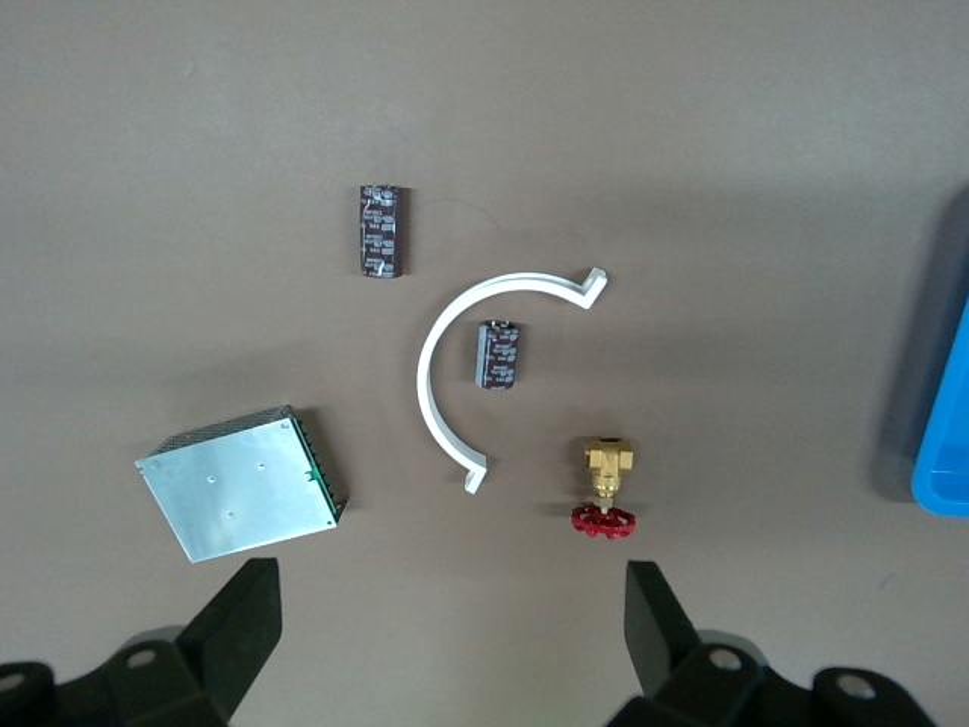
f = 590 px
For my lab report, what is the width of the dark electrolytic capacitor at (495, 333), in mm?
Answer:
29
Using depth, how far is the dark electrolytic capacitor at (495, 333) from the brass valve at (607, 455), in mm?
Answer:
133
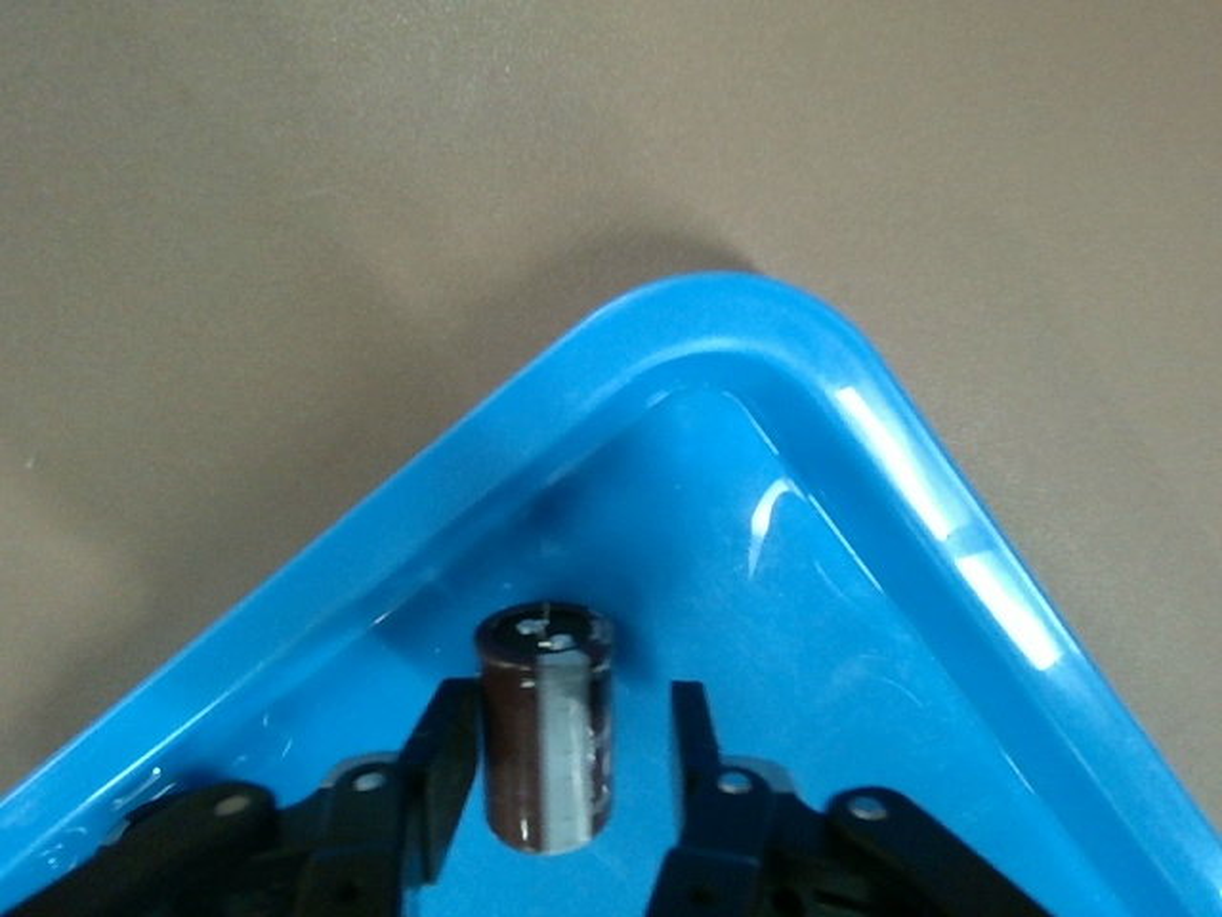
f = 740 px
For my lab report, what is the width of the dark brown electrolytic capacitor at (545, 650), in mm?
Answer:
26
